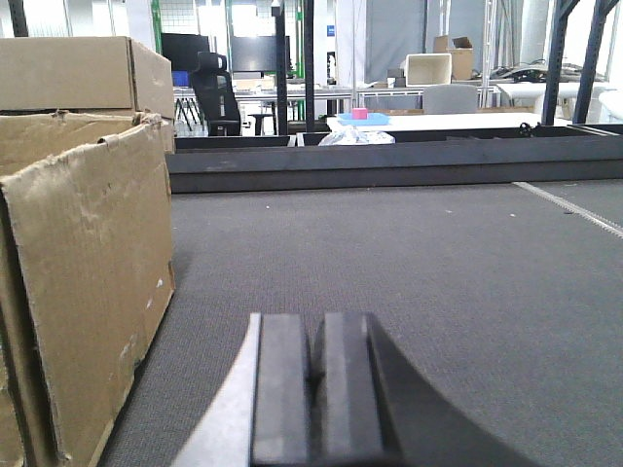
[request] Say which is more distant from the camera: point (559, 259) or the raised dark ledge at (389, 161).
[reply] The raised dark ledge at (389, 161) is further.
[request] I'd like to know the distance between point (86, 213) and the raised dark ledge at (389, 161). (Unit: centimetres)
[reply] I'd say 80 cm.
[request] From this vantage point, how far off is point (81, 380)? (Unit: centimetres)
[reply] Approximately 28 cm.
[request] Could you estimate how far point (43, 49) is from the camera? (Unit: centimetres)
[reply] Its depth is about 87 cm.
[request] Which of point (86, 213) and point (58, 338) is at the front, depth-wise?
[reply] Point (58, 338), I think.
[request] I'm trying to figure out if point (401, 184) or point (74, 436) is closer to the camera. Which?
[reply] Point (74, 436), I think.
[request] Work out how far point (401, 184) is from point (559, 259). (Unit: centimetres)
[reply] My estimate is 46 cm.
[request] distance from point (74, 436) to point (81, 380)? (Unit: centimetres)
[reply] Around 3 cm.
